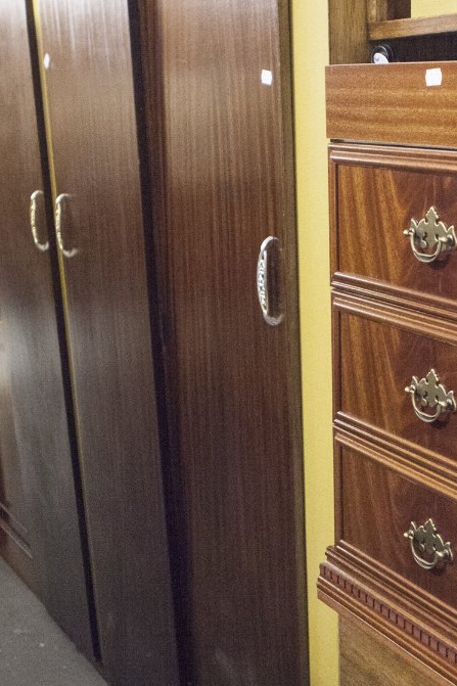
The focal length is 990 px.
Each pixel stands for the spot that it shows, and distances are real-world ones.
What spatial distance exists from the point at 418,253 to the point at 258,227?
0.46 meters

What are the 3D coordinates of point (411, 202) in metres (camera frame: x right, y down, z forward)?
(0.21, -0.16, 1.13)

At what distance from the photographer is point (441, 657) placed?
1191mm

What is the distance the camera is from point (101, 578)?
234 centimetres

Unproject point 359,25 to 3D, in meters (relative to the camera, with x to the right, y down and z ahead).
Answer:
(0.18, -0.43, 1.34)

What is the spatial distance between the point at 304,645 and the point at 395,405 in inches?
23.1

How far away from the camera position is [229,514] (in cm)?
177

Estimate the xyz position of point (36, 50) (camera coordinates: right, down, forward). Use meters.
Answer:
(-0.42, -0.64, 2.22)

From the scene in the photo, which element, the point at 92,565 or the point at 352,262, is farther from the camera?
the point at 92,565

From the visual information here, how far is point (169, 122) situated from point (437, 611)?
0.97 m

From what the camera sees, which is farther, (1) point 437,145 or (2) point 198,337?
(2) point 198,337

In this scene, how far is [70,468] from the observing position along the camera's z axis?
241cm

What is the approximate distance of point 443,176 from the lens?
3.53 feet

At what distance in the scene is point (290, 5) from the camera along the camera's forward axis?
140cm

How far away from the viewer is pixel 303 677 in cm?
163

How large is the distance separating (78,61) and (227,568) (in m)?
1.03

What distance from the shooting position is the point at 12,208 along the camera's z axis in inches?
97.5

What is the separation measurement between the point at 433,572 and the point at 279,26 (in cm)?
77

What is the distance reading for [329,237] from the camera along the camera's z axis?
1362 millimetres

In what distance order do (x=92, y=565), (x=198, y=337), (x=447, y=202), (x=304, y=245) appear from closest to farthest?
(x=447, y=202)
(x=304, y=245)
(x=198, y=337)
(x=92, y=565)

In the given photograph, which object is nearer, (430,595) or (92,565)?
(430,595)

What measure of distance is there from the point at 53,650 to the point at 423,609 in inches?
66.7

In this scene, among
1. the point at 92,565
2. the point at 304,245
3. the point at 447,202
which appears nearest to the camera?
the point at 447,202
